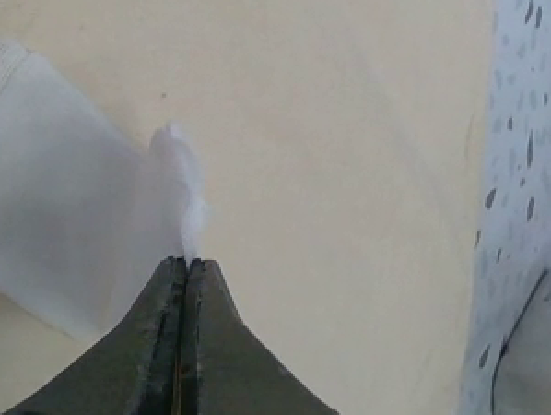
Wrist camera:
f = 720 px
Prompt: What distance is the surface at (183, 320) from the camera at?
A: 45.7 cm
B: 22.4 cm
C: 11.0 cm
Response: C: 11.0 cm

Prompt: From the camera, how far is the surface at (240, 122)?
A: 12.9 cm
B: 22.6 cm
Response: B: 22.6 cm

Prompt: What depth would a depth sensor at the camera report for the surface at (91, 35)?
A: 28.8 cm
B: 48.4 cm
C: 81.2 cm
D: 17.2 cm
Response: D: 17.2 cm

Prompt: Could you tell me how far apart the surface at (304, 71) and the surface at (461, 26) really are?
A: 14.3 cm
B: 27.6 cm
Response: A: 14.3 cm

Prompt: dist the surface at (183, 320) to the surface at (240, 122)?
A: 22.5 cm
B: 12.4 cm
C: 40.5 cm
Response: B: 12.4 cm

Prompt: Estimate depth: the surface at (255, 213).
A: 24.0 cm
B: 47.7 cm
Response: A: 24.0 cm

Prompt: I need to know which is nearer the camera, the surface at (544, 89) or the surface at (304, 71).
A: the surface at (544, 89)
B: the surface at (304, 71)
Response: B: the surface at (304, 71)

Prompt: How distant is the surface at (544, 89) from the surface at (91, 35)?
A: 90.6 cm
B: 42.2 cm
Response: B: 42.2 cm

